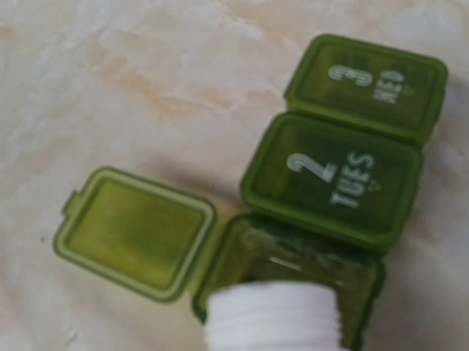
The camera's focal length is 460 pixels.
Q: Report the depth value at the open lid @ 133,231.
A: Approximately 11.7 centimeters.
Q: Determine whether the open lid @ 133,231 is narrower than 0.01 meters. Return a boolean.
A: False
